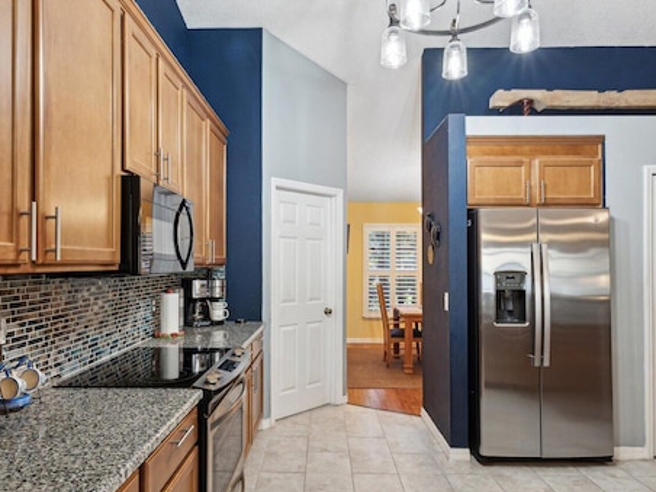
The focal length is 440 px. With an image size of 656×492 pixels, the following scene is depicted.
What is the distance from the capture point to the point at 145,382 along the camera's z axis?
1.75 metres

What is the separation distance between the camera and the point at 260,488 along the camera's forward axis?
8.72 feet

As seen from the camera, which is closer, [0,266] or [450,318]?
[0,266]

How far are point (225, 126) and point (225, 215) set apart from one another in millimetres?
732

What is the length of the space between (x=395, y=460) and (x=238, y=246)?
208 centimetres

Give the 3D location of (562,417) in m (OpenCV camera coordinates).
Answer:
(1.59, 1.16, 3.01)

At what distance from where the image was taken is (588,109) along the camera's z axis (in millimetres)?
3762

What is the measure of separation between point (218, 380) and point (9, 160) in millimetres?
1142

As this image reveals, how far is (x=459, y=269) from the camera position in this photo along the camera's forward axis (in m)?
3.13

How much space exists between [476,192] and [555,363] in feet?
4.22

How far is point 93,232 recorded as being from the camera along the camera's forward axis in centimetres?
146

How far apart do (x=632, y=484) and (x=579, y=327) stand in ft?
3.25

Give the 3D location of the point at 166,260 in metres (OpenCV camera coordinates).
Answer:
(-0.73, 0.07, 1.98)

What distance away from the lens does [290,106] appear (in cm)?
407

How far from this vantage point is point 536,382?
3.01m

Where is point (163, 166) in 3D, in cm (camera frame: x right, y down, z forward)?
(-79, -38, 213)

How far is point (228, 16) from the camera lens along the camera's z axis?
374 cm

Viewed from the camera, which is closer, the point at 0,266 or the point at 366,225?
the point at 0,266

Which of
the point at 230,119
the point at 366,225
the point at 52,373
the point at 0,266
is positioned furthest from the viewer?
the point at 366,225

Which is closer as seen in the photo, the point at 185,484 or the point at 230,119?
the point at 185,484

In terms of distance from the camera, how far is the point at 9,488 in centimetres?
93

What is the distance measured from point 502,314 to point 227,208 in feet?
7.64

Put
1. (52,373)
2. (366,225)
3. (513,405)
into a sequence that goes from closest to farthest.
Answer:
(52,373), (513,405), (366,225)
